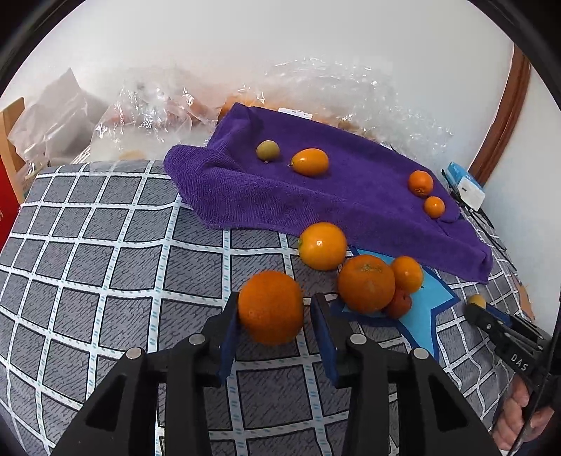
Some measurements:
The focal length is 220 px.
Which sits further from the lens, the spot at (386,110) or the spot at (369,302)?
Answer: Looking at the spot at (369,302) and the spot at (386,110), the one further back is the spot at (386,110).
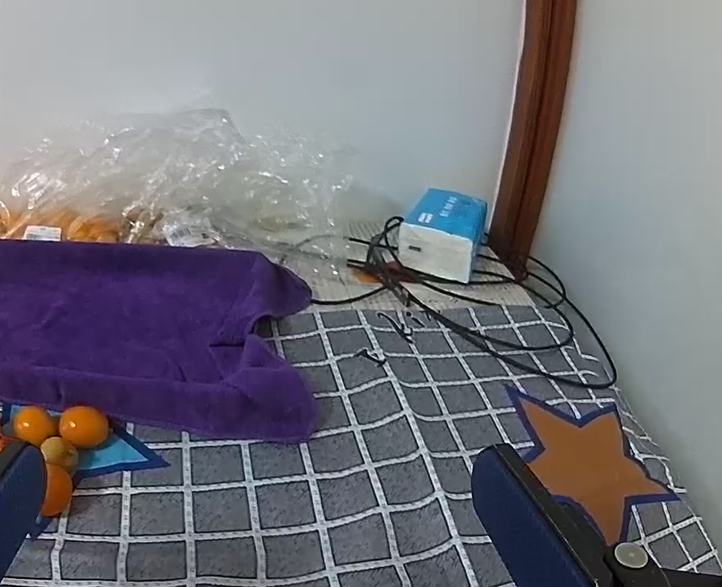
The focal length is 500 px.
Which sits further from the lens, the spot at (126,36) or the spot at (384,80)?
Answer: Looking at the spot at (384,80) and the spot at (126,36), the one further back is the spot at (384,80).
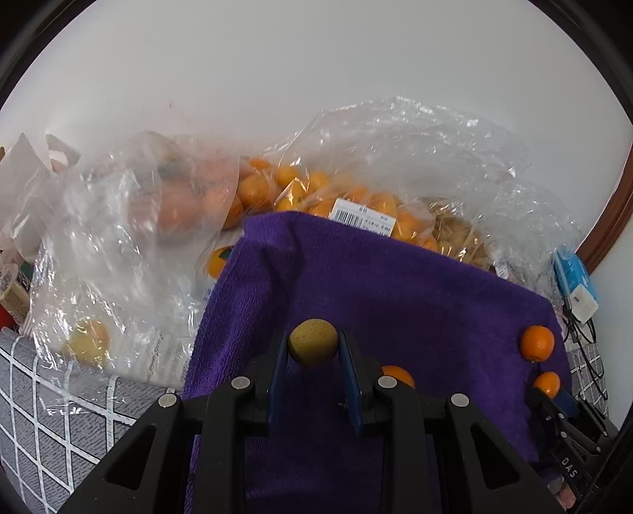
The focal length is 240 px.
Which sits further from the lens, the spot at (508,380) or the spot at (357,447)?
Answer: Looking at the spot at (357,447) and the spot at (508,380), the one further back is the spot at (508,380).
